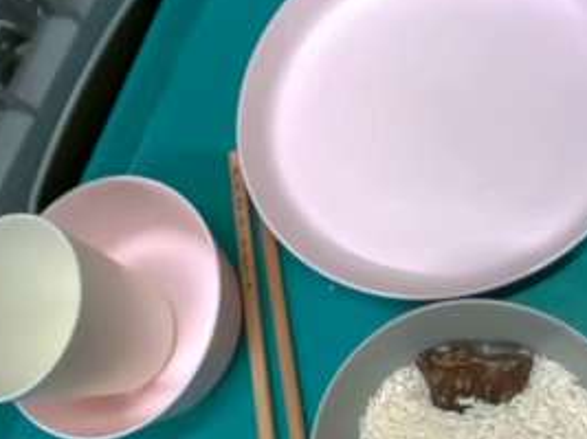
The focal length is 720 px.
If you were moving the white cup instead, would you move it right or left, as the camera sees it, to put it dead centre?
right
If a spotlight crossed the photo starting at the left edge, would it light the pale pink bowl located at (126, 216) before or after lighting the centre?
before
